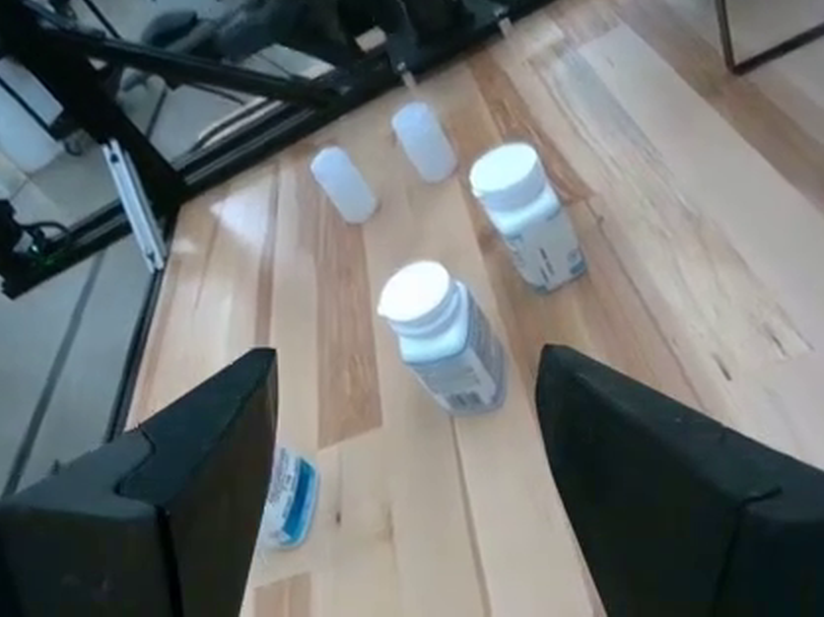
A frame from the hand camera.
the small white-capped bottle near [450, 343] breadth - 4.9 cm
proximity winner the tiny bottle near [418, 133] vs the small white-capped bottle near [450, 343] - the small white-capped bottle
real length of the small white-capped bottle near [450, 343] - 9.3 cm
